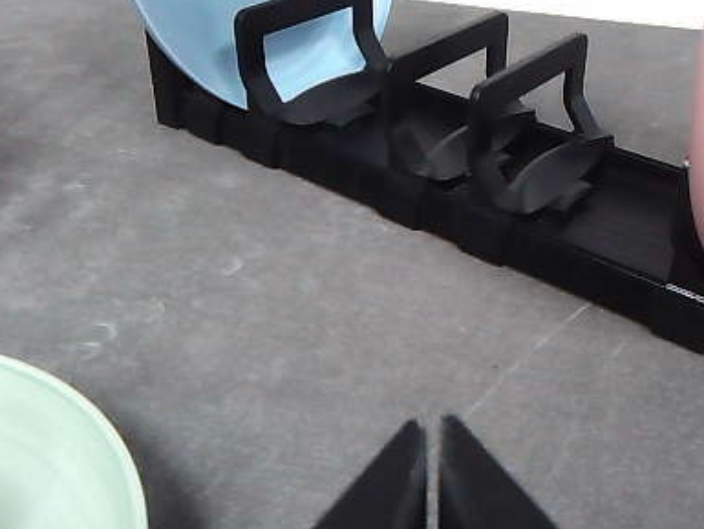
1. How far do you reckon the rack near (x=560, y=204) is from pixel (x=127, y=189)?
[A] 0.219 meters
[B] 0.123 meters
A
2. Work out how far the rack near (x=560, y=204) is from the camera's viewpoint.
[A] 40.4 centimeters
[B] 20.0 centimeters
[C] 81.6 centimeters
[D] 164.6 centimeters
A
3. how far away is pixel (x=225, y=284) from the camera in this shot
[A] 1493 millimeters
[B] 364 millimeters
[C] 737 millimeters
B
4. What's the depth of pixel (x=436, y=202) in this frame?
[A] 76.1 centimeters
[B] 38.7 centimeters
B
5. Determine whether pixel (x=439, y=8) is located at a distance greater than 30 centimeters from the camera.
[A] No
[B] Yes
B
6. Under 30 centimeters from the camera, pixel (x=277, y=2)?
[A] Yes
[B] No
B
